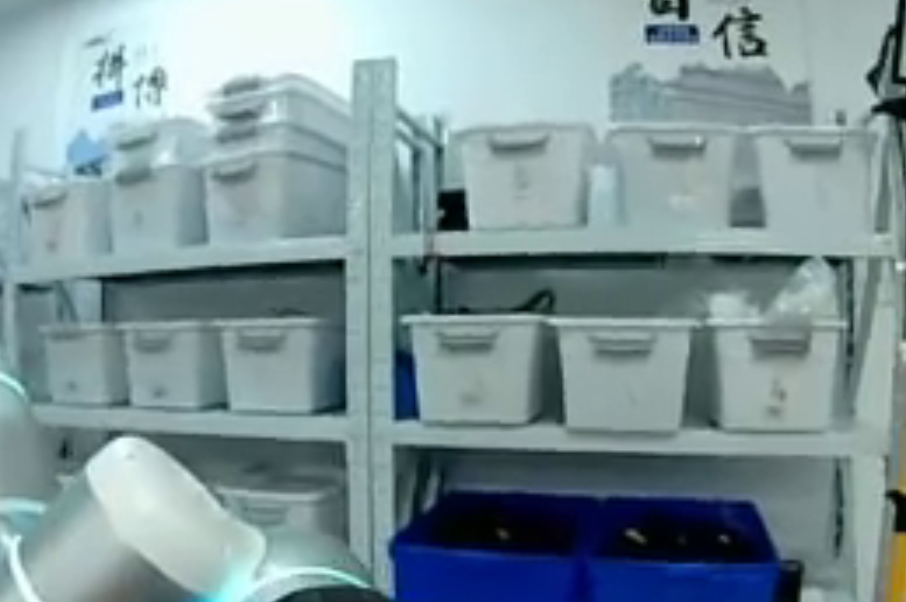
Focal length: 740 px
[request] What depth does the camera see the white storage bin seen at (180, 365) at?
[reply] Approximately 182.9 cm
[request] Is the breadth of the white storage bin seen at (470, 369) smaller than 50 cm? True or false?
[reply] True
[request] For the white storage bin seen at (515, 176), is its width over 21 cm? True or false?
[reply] True
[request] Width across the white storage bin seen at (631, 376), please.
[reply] Approximately 24.6 cm
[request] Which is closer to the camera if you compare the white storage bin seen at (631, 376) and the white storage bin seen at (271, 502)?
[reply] The white storage bin seen at (631, 376)
